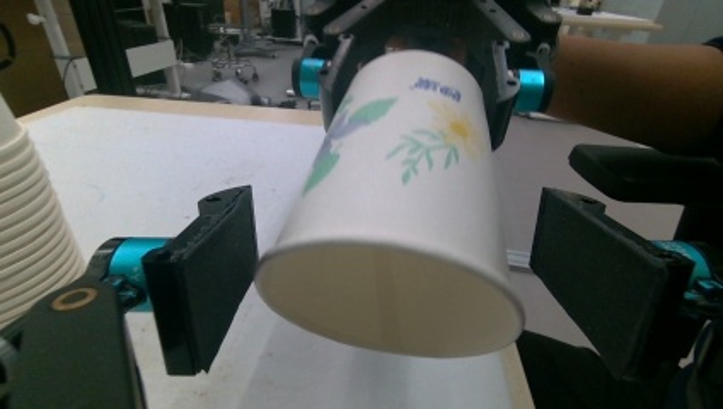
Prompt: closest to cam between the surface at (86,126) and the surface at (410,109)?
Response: the surface at (410,109)

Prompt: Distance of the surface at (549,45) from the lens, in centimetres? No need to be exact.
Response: 16 cm

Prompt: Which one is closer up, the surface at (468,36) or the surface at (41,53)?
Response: the surface at (468,36)

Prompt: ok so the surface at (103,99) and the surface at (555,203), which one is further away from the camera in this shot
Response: the surface at (103,99)

